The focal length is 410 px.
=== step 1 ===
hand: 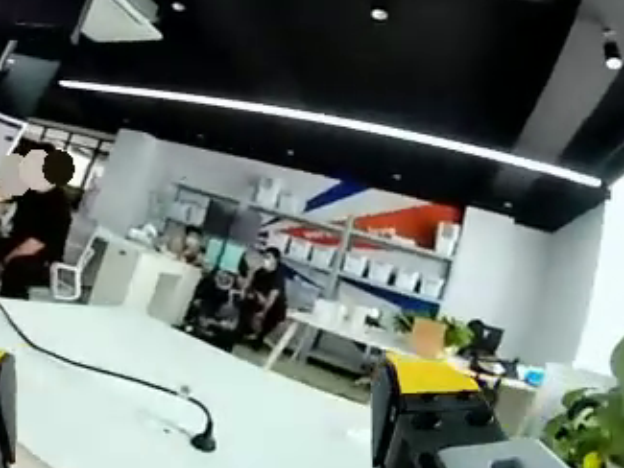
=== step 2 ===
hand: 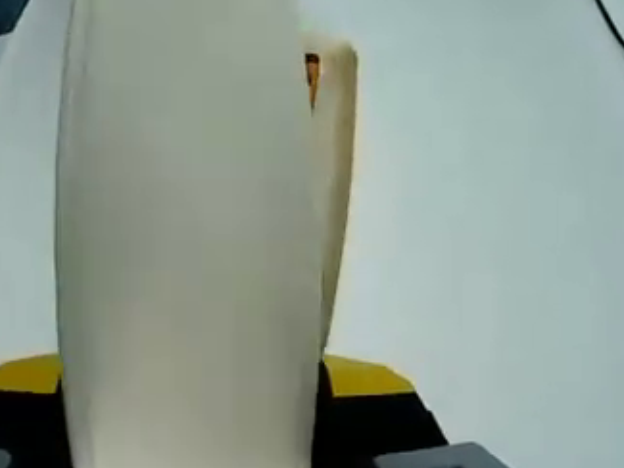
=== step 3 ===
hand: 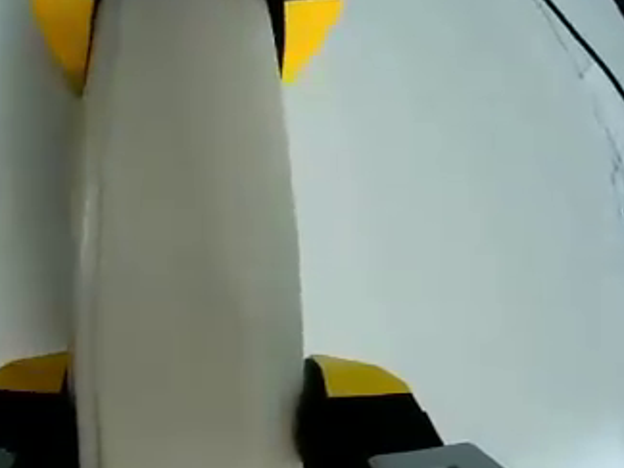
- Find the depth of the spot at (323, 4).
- approximately 0.12 m
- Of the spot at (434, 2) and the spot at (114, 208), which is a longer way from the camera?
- the spot at (434, 2)
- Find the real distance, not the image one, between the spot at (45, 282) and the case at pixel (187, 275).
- approximately 0.07 m
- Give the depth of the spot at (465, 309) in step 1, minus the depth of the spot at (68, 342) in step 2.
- 4.62 m
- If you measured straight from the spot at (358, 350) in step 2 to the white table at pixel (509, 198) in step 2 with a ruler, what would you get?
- approximately 0.12 m
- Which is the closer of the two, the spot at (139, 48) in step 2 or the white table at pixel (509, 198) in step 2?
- the spot at (139, 48) in step 2
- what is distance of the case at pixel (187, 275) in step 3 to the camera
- approximately 0.08 m
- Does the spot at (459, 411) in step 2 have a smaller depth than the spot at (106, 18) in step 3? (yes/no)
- no
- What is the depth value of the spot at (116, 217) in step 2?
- approximately 0.07 m
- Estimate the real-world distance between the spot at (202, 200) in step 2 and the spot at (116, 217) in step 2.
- approximately 0.02 m
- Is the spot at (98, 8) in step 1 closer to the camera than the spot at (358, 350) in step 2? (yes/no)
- no
